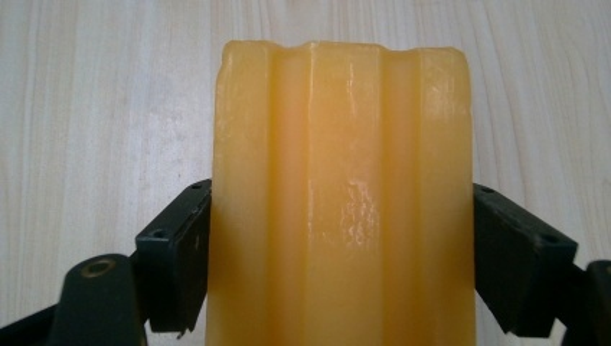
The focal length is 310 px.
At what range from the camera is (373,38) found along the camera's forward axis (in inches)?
7.79

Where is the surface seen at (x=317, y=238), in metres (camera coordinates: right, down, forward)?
(0.003, 0.016, 0.075)

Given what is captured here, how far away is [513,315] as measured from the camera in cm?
6.8

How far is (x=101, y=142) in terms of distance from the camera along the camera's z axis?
0.182 meters

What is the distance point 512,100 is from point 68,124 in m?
0.268

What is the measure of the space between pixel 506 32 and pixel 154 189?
23.9 centimetres

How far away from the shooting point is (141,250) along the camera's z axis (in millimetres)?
63

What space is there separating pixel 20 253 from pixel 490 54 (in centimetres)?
29.8

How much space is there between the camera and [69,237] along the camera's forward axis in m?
0.171

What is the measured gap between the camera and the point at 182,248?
65mm

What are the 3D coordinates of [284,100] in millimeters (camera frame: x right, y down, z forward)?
(-5, -19, 82)

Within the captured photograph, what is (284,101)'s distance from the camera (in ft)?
0.268

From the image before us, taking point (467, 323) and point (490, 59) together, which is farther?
point (490, 59)

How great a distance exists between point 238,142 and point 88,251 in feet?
0.474

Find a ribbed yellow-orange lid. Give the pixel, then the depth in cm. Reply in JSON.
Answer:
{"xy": [339, 144], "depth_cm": 7.8}

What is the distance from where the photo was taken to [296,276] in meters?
0.075

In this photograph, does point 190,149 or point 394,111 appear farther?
point 190,149
